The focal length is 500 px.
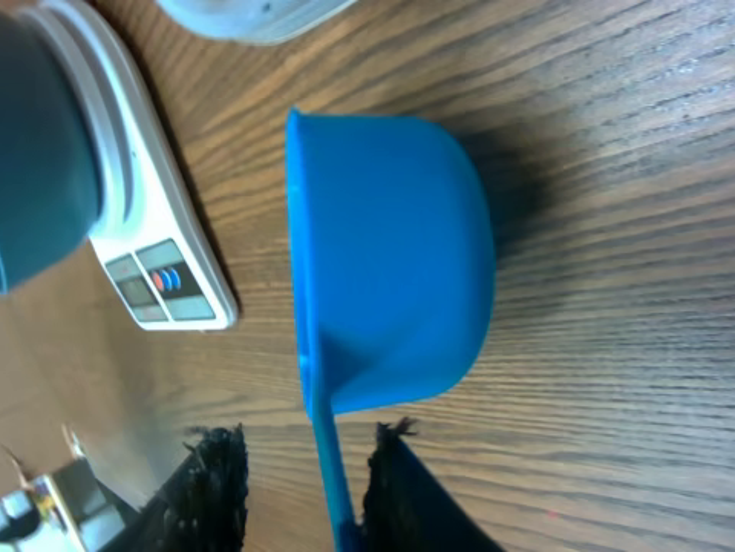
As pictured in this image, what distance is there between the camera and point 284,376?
0.29m

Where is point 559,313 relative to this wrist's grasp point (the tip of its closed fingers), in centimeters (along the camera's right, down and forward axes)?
(6.9, -2.3, 6.6)

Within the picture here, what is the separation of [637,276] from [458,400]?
8.7cm

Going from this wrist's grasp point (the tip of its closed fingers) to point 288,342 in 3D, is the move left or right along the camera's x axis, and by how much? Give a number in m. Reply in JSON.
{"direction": "left", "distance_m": 0.033}

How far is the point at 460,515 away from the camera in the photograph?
0.06m

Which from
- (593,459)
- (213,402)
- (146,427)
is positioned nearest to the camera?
(593,459)

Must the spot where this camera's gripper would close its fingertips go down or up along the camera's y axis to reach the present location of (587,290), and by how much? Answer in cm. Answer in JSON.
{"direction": "up", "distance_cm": 3.0}

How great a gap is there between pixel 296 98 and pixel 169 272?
0.15 meters

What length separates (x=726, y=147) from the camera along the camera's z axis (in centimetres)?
11.9

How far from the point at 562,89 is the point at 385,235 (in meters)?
0.07

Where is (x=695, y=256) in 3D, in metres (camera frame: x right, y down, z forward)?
(0.081, -0.005, 0.131)

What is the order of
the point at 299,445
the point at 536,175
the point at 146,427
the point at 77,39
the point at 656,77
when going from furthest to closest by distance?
the point at 146,427, the point at 299,445, the point at 77,39, the point at 536,175, the point at 656,77

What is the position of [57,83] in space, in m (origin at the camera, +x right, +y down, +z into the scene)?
(-0.159, -0.099, 0.237)

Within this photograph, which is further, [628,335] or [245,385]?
[245,385]

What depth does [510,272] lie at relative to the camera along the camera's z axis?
0.17 m

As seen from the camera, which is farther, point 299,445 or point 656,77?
point 299,445

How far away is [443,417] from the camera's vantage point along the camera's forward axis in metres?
0.21

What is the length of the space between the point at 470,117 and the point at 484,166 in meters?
0.01

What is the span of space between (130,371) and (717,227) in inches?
20.32

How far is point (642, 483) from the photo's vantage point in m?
0.16

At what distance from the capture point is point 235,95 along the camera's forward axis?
22.3cm

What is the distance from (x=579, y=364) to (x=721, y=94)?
8.2 centimetres

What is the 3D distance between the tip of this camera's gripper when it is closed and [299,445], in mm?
227

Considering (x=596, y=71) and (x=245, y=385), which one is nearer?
(x=596, y=71)

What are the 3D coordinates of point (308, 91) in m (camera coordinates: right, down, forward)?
(-0.023, -0.073, 0.194)

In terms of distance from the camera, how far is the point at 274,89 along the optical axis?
8.09 inches

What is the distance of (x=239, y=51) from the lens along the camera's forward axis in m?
0.21
